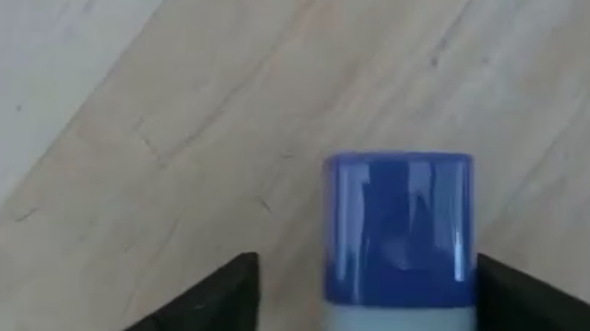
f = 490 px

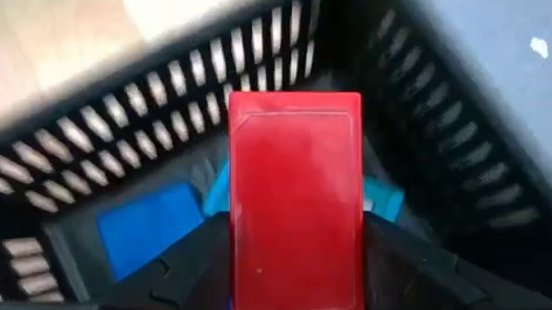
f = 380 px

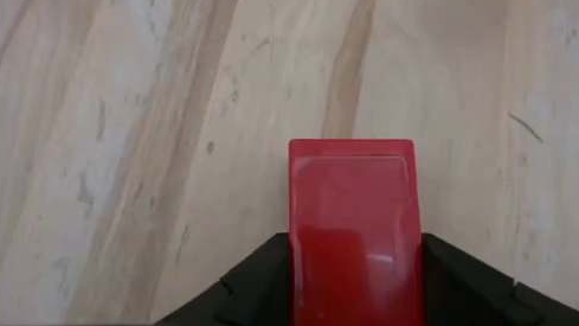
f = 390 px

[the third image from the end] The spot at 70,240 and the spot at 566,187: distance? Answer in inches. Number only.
4.6
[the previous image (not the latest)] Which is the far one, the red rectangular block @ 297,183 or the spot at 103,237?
spot at 103,237
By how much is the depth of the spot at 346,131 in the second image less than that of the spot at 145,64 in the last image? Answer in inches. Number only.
1.4
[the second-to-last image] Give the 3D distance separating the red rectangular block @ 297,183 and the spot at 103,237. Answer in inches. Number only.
2.9
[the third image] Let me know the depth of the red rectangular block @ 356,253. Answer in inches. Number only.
3.7
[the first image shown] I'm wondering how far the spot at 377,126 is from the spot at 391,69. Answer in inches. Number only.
0.6
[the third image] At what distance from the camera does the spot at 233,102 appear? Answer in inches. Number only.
5.0
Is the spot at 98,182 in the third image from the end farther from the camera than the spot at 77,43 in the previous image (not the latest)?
no
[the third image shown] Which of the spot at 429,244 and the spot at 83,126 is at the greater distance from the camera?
spot at 83,126
